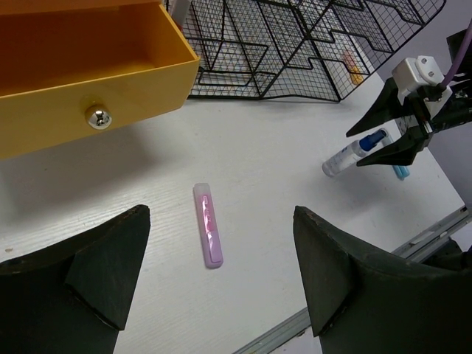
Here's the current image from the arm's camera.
### Along the gripper's pointing direction, how far is the fingertip plane from the blue cap in m? Digits only.
0.255

### how far is the small metal ball knob away from the gripper tips
[m] Digits only.
0.175

### What left-right shift would put the TCP in line with the blue cap in m? Digits only. Count right as positive.
+0.222

